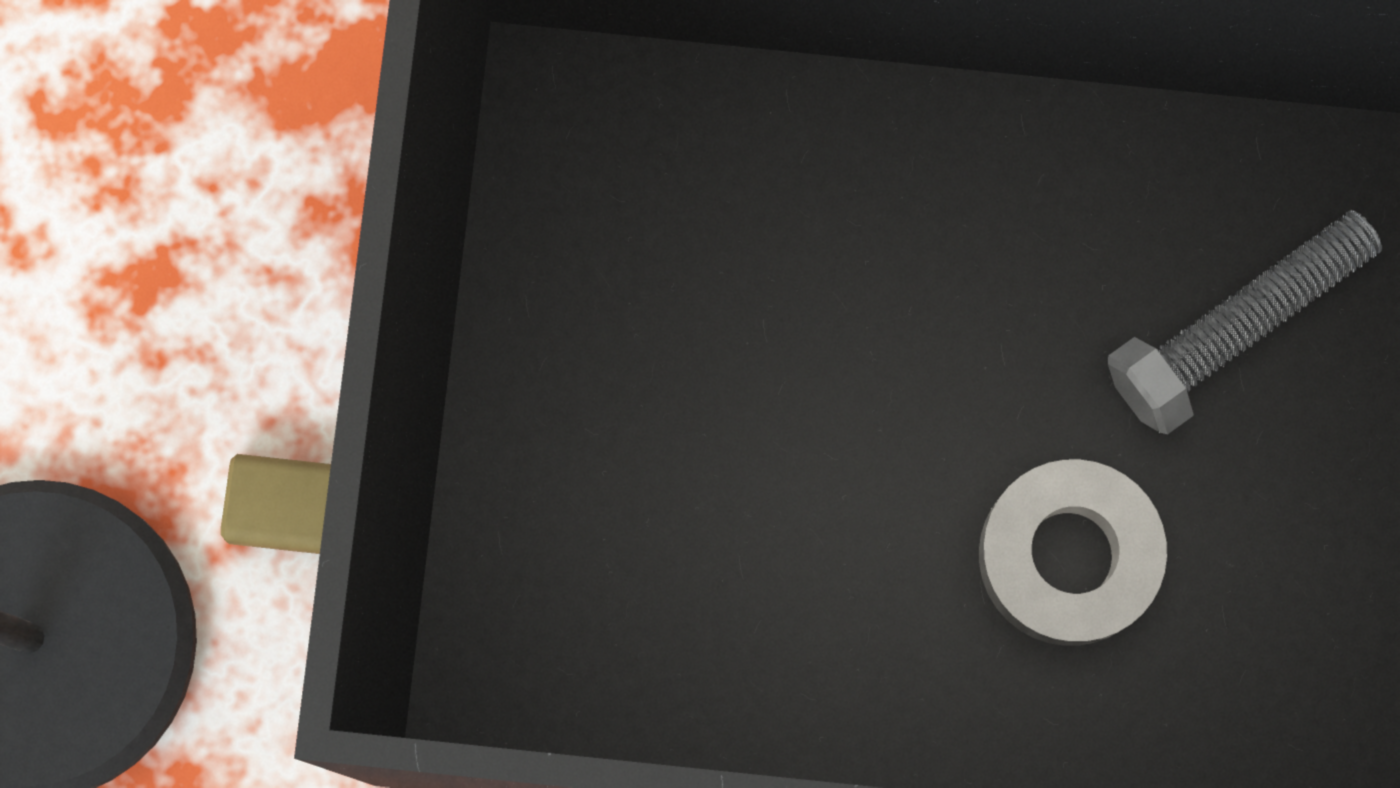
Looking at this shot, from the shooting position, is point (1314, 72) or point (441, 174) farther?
point (1314, 72)

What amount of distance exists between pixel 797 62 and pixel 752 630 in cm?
21.7

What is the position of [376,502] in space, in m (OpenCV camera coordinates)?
(-0.100, 0.034, 0.896)

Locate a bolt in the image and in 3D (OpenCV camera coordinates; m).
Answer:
(1237, 323), at (0.197, -0.026, 1.058)

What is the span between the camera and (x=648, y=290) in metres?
1.082

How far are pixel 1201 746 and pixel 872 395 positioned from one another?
176mm

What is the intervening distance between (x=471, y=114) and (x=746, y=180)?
0.107m

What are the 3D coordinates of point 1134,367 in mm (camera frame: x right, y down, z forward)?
(157, -10, 1047)

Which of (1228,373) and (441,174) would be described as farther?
(1228,373)

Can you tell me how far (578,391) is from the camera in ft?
3.529

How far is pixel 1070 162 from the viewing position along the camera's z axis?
1091mm

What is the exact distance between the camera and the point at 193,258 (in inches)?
42.79

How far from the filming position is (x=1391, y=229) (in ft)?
3.568

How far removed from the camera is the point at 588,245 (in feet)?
3.561

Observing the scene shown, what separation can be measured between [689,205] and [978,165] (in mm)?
110

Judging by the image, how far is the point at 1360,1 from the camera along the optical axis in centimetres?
97.3

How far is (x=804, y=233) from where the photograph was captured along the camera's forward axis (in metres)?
1.086
